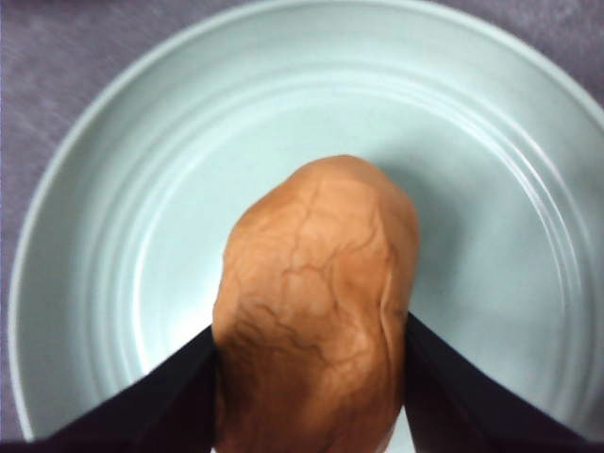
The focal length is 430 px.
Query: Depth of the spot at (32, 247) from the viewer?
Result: 5.6 in
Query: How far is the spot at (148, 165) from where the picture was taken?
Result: 6.0 in
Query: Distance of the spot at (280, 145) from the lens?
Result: 6.1 in
